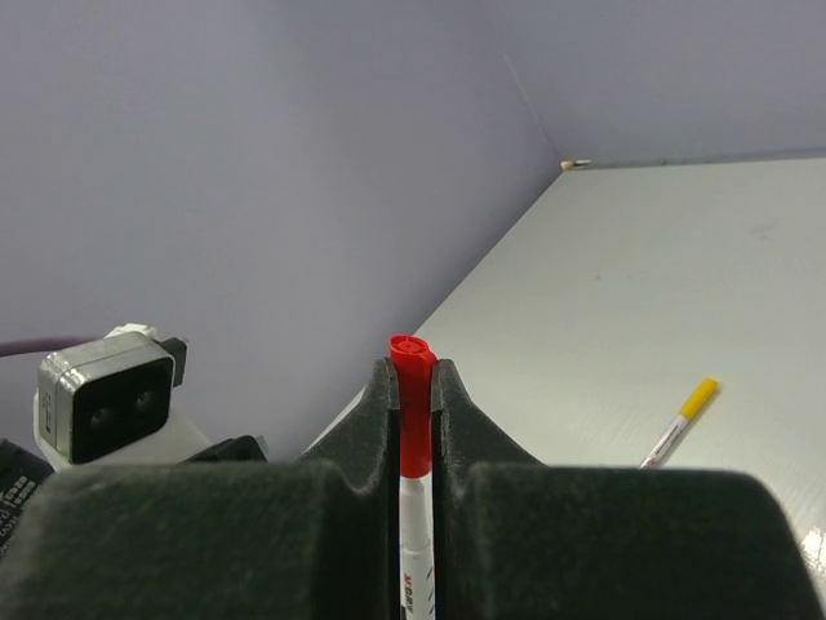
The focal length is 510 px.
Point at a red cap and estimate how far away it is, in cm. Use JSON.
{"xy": [414, 361], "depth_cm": 13.3}
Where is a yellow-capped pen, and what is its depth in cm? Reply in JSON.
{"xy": [706, 388], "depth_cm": 42.1}
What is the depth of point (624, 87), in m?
0.70
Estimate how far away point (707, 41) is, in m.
0.58
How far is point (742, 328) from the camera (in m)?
0.45
